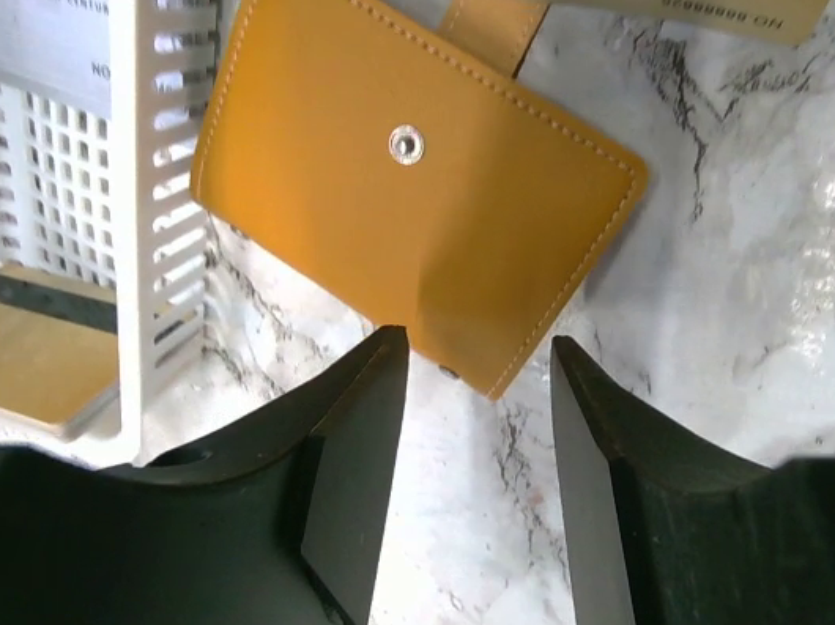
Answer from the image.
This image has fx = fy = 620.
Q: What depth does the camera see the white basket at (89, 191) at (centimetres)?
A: about 20 centimetres
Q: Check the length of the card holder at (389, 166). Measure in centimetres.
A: about 10 centimetres
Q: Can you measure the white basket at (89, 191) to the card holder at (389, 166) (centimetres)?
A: about 12 centimetres
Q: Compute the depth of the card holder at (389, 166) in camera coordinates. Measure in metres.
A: about 0.15 metres
